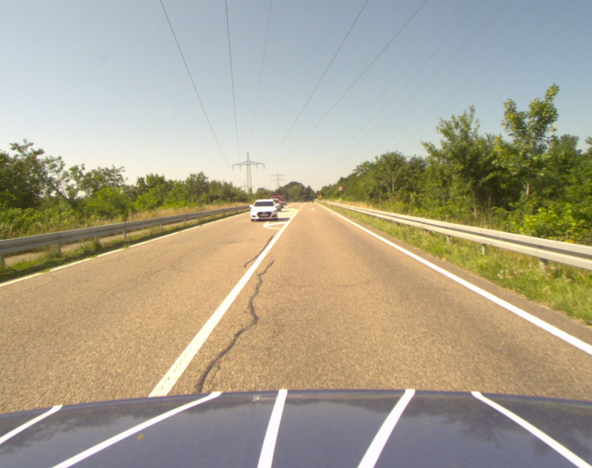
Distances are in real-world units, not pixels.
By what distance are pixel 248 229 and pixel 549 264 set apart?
50.6ft

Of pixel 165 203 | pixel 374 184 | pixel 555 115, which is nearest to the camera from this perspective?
pixel 555 115

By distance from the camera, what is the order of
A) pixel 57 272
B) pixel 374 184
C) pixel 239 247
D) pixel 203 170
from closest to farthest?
pixel 57 272 < pixel 239 247 < pixel 374 184 < pixel 203 170

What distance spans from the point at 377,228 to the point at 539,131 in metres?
7.28

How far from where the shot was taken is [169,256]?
11.1 m

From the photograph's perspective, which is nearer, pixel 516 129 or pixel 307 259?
pixel 307 259

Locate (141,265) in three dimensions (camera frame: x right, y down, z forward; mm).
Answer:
(-4025, 795, 9684)

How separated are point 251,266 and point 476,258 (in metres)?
4.99

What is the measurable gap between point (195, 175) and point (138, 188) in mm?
28162

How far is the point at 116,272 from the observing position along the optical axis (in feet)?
28.6

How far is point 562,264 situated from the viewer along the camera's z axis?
5.60 meters

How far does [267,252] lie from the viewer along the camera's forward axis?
38.4 feet

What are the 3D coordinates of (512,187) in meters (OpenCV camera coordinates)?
(12.17, -2.68, 21.55)

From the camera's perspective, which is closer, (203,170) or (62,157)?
(62,157)

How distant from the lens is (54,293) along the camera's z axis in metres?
6.96

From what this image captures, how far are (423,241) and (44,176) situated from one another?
26979mm

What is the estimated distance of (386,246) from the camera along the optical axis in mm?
12135

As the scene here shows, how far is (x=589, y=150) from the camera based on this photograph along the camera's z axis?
3543 centimetres

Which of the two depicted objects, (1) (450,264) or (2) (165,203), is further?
(2) (165,203)

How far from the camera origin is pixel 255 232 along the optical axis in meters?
18.0

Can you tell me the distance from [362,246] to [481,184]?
12.2 meters

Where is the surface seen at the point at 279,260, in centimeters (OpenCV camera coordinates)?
(-49, 67, 1015)

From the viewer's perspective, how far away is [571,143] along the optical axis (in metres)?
32.8
